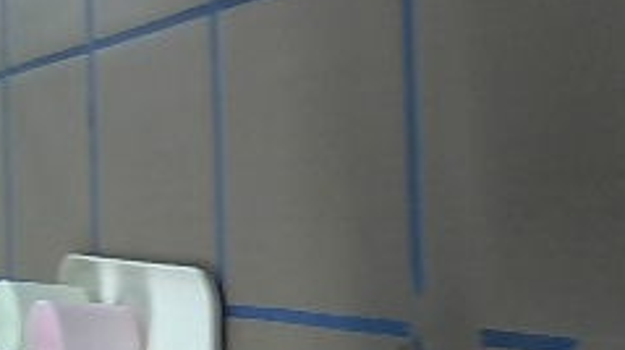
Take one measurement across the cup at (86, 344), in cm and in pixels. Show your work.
Actual size ≈ 10.4 cm
Edges: (27, 344), (145, 344)
Size in pixels = 145 − 27 = 118 px
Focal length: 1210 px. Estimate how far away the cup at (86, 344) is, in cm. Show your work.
Distance = focal length × actual size ÷ size in pixels = 1210 × 10.4 ÷ 118 = 106.6 cm
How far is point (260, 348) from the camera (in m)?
0.899
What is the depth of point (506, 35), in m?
0.668
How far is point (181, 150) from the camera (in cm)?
99.9
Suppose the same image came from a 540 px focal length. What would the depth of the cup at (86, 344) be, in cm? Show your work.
Distance = focal length × actual size ÷ size in pixels = 540 × 10.4 ÷ 118 = 47.6 cm
